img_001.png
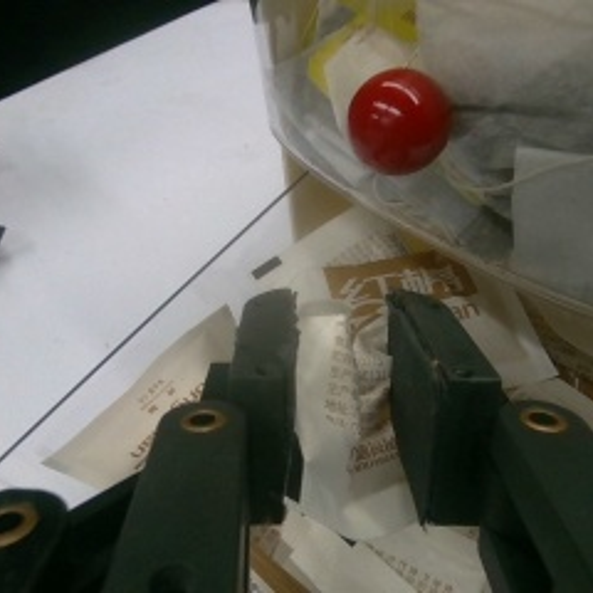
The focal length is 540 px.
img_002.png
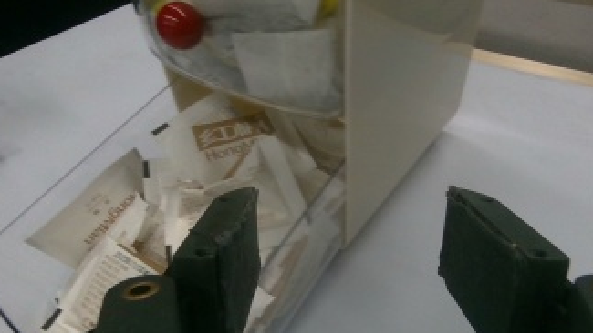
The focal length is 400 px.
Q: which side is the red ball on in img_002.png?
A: left
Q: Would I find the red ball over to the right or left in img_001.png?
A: right
